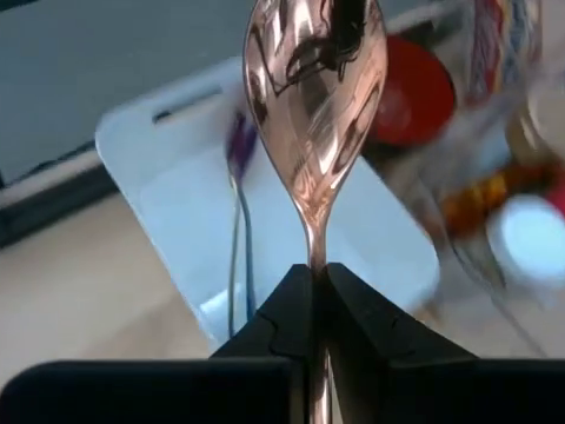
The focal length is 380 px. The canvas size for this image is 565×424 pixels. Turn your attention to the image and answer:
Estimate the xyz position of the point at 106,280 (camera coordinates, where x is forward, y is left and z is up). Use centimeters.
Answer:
(27.2, 12.6, -4.9)

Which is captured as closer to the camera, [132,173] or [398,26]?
[132,173]

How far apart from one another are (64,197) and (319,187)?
24.0 centimetres

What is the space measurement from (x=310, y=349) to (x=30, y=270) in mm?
277

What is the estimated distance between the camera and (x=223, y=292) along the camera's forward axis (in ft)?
0.823

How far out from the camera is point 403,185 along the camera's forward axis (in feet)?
1.093

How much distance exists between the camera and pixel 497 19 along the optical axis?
0.335m

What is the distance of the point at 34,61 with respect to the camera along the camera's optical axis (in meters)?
1.306

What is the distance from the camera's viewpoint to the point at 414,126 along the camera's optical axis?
0.298 m

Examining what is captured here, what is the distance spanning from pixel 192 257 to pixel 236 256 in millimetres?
35

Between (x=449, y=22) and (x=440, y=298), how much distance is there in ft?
0.905

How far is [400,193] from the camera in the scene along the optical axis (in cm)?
32.9

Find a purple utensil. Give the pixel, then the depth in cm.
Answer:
[240,201], 29.0 cm

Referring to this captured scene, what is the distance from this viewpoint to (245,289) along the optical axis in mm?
266

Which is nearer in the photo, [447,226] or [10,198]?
[447,226]

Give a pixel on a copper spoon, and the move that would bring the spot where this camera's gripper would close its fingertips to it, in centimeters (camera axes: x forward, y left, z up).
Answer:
(314, 81), offset (-0.1, 0.2, 5.7)

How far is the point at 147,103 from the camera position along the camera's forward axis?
0.800ft

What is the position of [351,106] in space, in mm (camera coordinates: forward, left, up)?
(107, -19, 30)
